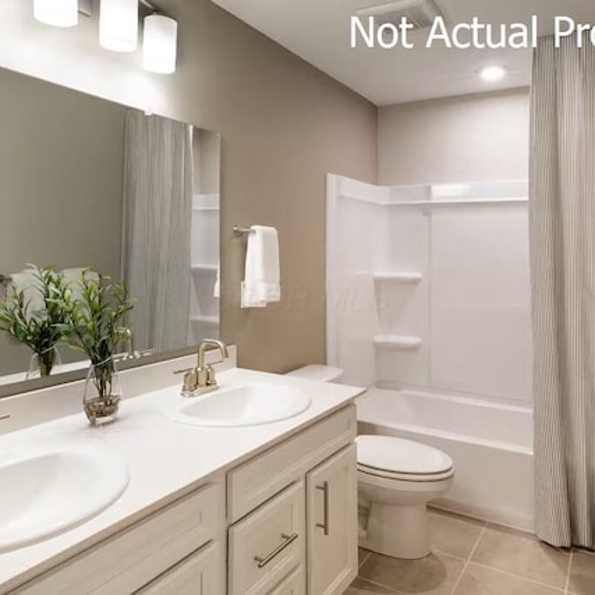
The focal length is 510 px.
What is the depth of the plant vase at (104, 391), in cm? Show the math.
Edge pixels: (96, 363), (106, 422)
True size ≈ 17.6 cm
Size in pixels = √((106 - 96)² + (422 - 363)²) = 60 px
Depth = focal length × true size / size in pixels = 510 × 17.6 / 60 = 149.6 cm
